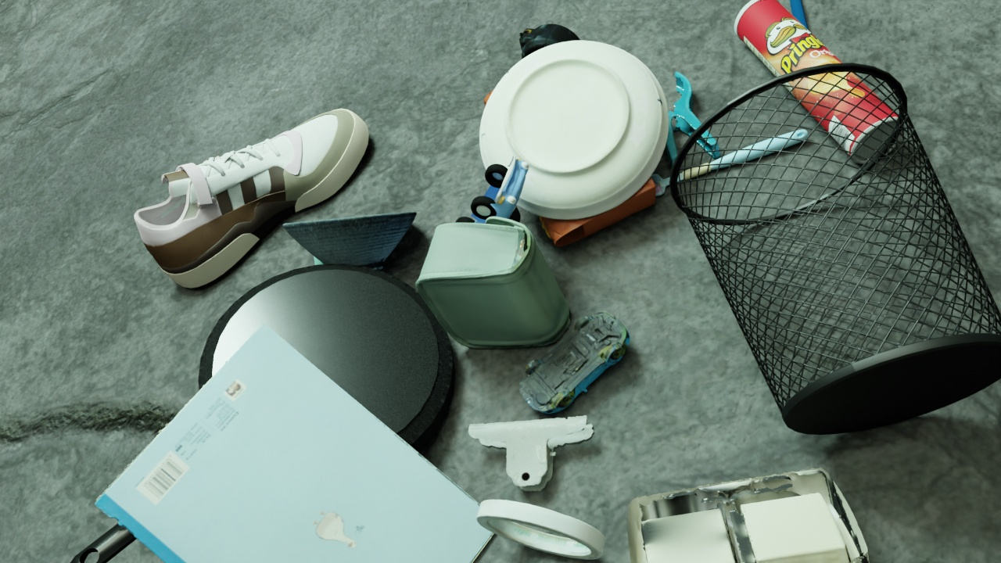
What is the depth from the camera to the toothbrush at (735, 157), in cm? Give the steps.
Opposite edges: (678, 177), (809, 133)
Real size across the view ≈ 13.4 cm
Size in pixels = √((809 - 678)² + (177 - 133)²) = 138 px
Focal length ≈ 720 px
Distance = focal length · real size / size in pixels = 720 · 13.4 / 138 = 69.9 cm
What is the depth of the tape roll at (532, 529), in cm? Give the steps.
Opposite edges: (477, 511), (604, 547)
Real size across the view ≈ 9.5 cm
Size in pixels = √((604 - 477)² + (547 - 511)²) = 132 px
Distance = focal length · real size / size in pixels = 720 · 9.5 / 132 = 51.8 cm
